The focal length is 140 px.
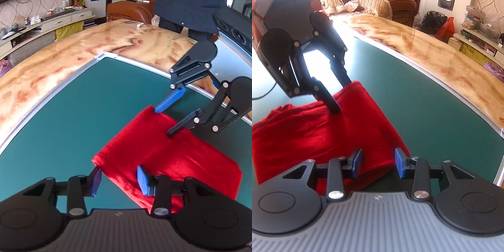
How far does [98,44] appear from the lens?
1.422 feet

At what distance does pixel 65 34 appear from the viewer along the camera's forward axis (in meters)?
1.614

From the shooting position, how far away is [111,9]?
118.1 cm

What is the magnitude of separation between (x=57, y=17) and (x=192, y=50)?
1929mm

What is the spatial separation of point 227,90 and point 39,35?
6.217 ft

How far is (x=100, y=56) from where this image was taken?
1.146 feet

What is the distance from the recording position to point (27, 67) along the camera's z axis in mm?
346

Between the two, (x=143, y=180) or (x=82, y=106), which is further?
(x=82, y=106)

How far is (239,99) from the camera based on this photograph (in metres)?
0.128

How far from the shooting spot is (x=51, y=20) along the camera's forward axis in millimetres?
1242

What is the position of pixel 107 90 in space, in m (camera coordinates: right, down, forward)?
(-0.035, -0.068, 0.270)

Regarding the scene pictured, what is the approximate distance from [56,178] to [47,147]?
0.051m

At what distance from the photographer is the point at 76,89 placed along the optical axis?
0.873 ft

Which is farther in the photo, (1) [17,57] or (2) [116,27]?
(1) [17,57]

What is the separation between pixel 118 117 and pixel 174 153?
105 millimetres

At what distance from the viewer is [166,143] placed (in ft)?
0.611

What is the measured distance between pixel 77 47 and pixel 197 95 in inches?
15.63

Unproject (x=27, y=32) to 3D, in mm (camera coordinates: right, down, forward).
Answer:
(-1169, -1170, 1162)

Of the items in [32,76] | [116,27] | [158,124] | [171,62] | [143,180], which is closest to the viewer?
[143,180]

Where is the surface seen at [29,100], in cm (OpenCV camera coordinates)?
(-21.1, -5.9, 26.3)

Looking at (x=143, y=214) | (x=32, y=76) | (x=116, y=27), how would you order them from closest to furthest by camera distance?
(x=143, y=214)
(x=32, y=76)
(x=116, y=27)

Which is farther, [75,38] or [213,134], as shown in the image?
[75,38]

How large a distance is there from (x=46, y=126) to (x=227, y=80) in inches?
10.68
